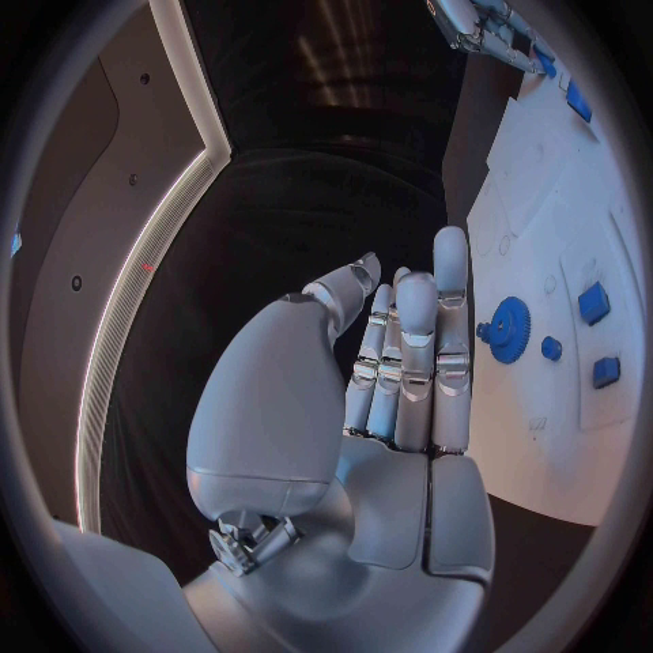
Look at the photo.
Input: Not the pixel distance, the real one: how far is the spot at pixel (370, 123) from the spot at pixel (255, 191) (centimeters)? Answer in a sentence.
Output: In the real scene, the spot at pixel (370, 123) and the spot at pixel (255, 191) are separated by 76.4 centimeters, point to point.
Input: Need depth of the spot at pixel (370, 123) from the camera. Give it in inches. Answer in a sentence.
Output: The distance between the lens and the spot at pixel (370, 123) is 32.4 inches.
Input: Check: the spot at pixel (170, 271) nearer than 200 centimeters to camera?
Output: yes
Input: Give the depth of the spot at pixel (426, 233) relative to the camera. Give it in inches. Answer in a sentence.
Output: In camera coordinates, the spot at pixel (426, 233) has a depth of 29.6 inches.
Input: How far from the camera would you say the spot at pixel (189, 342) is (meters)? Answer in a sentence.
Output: The spot at pixel (189, 342) lies at roughly 0.757 meters from the camera.
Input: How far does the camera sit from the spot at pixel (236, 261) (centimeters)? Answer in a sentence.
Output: In camera coordinates, the spot at pixel (236, 261) has a depth of 84.1 centimeters.
